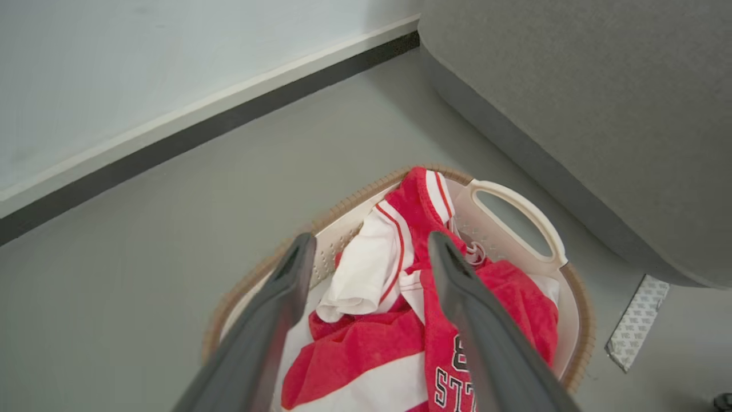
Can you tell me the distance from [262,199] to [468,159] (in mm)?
364

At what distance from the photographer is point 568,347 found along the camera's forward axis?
9.18 inches

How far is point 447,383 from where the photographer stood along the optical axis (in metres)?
0.22

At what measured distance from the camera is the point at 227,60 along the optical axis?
0.40m

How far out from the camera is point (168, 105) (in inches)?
15.50

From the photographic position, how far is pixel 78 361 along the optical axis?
319 mm

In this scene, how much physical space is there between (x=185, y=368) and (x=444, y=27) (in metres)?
0.59

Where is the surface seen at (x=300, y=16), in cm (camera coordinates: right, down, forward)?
(-10.1, -30.6, 41.5)

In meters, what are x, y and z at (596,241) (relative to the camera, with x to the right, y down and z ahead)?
(0.388, 0.040, 0.461)

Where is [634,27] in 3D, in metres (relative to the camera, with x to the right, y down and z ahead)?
(0.257, -0.183, 0.252)

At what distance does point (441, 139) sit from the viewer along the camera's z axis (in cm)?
52.5

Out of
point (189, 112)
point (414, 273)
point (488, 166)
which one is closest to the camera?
point (414, 273)

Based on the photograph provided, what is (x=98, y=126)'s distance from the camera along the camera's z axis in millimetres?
355

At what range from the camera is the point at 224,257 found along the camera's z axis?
392 mm

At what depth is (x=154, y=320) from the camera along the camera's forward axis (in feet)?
1.14

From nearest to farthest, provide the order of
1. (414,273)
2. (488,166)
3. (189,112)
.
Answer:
1. (414,273)
2. (189,112)
3. (488,166)

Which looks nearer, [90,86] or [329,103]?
[90,86]

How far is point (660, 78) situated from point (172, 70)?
1.830ft

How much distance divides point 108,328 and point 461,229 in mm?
462

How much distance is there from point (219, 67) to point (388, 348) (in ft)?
1.43

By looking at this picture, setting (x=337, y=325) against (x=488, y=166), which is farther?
(x=488, y=166)

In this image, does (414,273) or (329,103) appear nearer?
(414,273)

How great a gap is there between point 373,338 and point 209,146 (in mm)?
424
